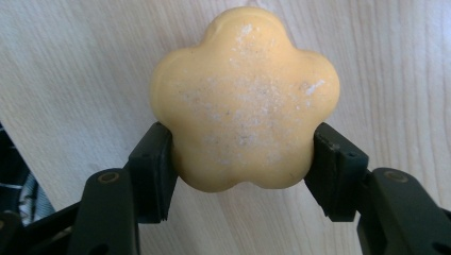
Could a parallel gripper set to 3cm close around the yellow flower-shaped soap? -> Nope
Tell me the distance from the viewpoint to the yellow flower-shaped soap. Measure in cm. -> 7.2
